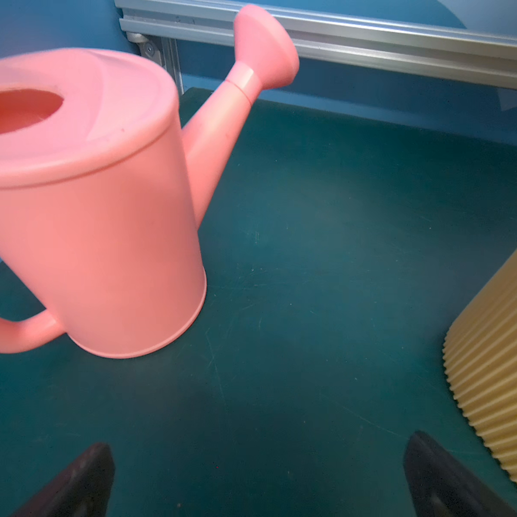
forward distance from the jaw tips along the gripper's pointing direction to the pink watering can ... 1.6 inches
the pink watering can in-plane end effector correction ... Left by 2.6 inches, up by 3.3 inches
